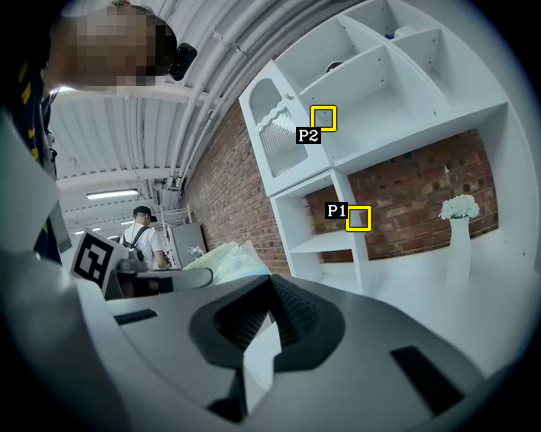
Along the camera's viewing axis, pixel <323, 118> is 0.532 meters out.
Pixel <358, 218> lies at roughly 0.485 meters from the camera.
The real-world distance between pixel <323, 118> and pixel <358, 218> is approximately 0.516 meters.
